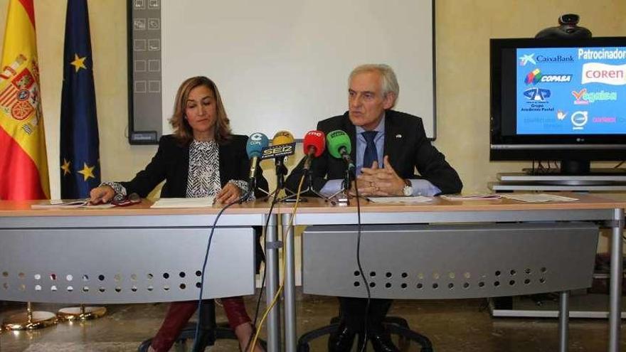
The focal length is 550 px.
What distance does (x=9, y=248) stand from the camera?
164 cm

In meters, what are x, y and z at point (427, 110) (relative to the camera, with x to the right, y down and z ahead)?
(0.72, -0.41, 3.45)

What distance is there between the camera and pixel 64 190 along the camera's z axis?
3.17 m

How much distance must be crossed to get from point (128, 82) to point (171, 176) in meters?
1.29

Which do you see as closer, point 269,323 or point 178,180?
point 269,323

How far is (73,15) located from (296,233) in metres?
1.86

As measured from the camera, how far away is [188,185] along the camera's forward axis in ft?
7.82

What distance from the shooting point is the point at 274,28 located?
342cm

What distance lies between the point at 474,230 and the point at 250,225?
0.66 m

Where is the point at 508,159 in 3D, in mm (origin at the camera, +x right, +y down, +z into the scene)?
(1119, -93, 3119)

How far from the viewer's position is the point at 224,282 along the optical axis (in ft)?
5.30

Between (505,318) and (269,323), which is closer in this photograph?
(269,323)

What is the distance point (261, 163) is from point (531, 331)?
1.70 meters

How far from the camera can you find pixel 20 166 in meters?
3.09

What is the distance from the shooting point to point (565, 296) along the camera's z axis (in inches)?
77.9

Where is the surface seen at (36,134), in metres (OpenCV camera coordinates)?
(-1.59, -0.24, 3.14)

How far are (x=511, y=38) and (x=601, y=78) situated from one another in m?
0.63

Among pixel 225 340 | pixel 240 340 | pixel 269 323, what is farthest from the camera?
pixel 225 340

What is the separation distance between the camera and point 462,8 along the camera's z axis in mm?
3469

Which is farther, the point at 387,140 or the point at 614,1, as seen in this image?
the point at 614,1

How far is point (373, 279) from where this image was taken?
1604mm

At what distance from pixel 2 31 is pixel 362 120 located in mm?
2566

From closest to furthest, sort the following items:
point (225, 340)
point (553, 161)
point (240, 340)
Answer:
point (240, 340), point (225, 340), point (553, 161)
